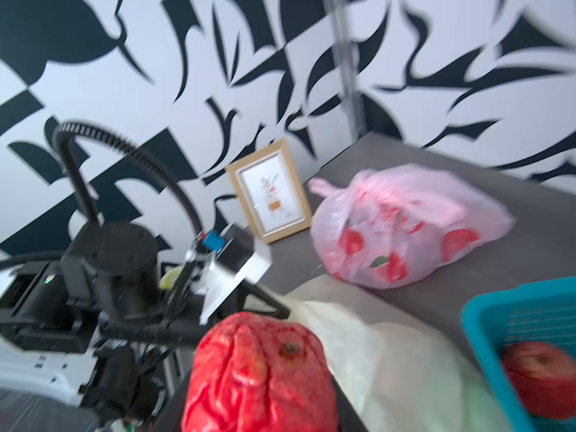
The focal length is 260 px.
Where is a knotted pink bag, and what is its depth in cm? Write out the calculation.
Location: (403, 227)
Endpoints: (405, 165), (418, 280)
Size in pixels = sqrt((418 - 405)^2 + (280 - 165)^2) = 116 px
Physical size ≈ 15.8 cm
Distance = focal length * physical size / size in pixels = 260 * 15.8 / 116 = 35.4 cm
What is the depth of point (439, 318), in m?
0.379
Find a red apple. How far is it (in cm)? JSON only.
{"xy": [260, 396], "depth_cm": 6.1}
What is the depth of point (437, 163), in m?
0.577
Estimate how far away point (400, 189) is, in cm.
37.8
